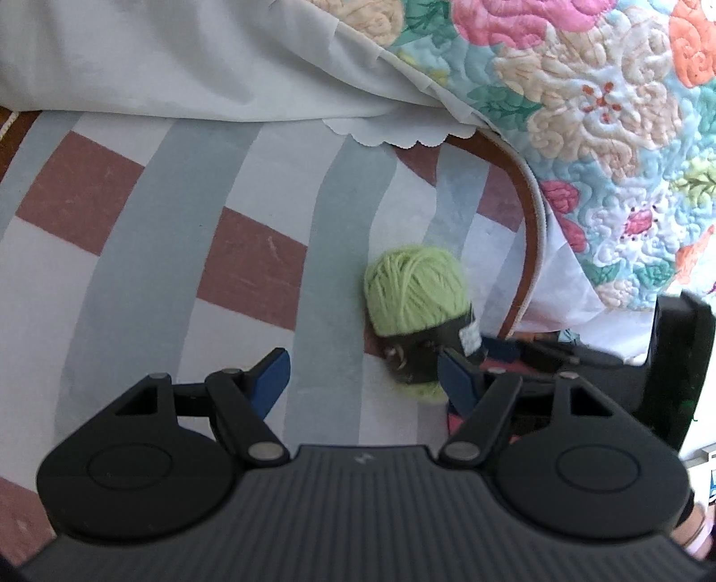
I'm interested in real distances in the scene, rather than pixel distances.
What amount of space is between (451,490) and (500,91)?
28.1cm

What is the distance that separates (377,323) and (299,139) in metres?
0.16

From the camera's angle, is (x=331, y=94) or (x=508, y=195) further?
(x=508, y=195)

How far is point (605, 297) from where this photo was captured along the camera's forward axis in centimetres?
36.7

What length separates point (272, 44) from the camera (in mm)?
191

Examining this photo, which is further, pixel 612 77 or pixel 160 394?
pixel 612 77

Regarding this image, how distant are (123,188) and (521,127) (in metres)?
0.31

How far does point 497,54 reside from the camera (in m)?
0.20

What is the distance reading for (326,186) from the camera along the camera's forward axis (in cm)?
27.7

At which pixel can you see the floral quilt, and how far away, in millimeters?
(604, 112), 193 millimeters

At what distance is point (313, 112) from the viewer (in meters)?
0.26

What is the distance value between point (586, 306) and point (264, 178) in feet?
1.41

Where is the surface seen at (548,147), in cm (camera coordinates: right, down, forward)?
(17.3, -11.9, 25.8)

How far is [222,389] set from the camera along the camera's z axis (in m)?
0.08

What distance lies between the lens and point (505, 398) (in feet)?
0.26

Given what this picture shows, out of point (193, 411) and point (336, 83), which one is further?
point (336, 83)

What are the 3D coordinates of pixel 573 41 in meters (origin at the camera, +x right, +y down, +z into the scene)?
(0.155, -0.172, 0.160)

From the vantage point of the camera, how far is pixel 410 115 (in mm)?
307

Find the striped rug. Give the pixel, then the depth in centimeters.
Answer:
(148, 251), 16.5 centimeters
